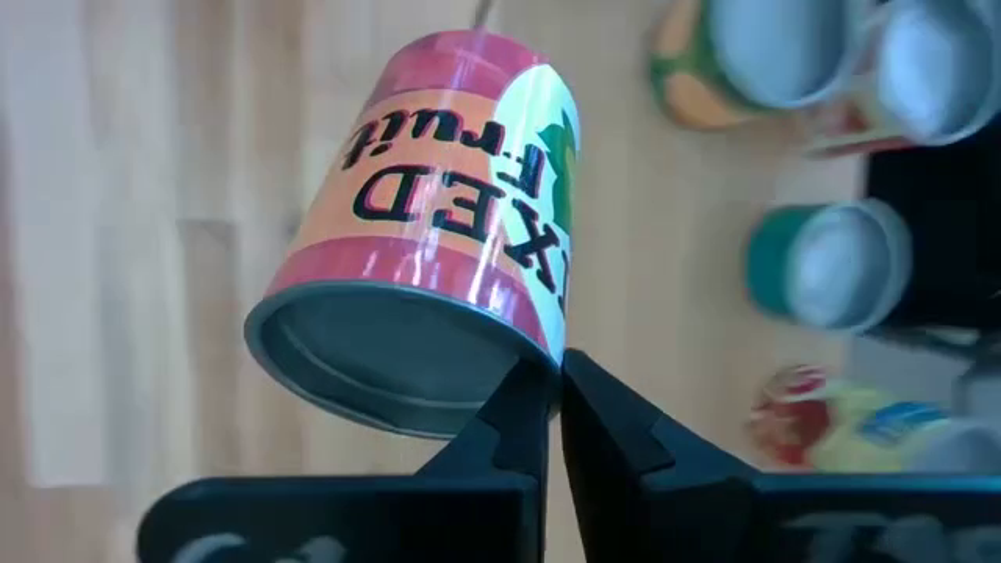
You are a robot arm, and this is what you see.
Need the red-orange can seen at (349, 319)'s length. Answer in metres. 0.102
Hey, how wide's the red-orange can seen at (349, 319) in metres? 0.057
Camera distance of the red-orange can seen at (349, 319) in metres? 0.116
